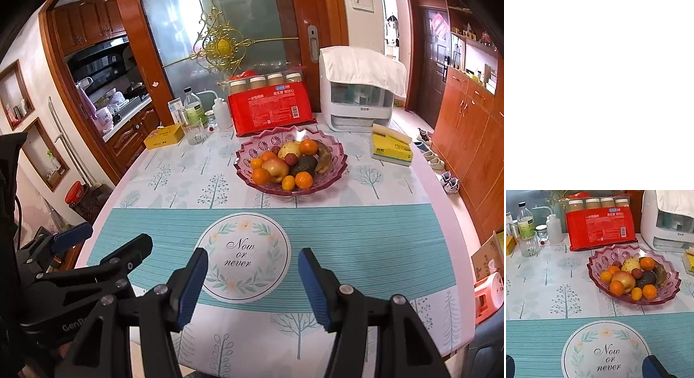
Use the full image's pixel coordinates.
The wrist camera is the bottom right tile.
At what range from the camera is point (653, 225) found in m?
0.626

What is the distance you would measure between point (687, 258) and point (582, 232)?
42.5 centimetres

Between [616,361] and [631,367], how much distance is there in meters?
0.037

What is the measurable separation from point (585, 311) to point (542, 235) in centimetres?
46.6

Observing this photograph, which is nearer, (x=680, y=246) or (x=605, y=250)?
(x=605, y=250)

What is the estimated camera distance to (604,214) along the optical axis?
2.049 ft

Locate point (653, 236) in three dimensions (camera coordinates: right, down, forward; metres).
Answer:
(0.222, -0.199, 0.653)

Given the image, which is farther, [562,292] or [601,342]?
[562,292]

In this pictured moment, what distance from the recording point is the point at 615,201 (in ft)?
2.142

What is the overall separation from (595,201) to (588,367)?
1.901 feet

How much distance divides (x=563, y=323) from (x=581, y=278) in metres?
0.178

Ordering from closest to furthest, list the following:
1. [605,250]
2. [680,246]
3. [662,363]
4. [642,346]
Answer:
[662,363] → [642,346] → [605,250] → [680,246]

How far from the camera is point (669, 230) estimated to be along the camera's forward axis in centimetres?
62.0

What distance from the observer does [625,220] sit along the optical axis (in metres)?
0.666

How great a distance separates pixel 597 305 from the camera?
0.458 metres

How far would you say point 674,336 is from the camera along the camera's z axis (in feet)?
1.301

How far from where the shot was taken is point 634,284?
461mm

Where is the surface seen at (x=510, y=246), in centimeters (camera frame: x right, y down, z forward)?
(-38.6, -17.9, 65.5)

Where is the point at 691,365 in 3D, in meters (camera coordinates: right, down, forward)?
(0.235, 0.187, 0.335)

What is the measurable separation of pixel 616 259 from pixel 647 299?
18.7 cm

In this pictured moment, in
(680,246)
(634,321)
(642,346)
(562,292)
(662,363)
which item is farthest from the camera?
(680,246)

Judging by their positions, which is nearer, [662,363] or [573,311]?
[662,363]

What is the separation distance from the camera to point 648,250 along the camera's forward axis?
56.8 centimetres
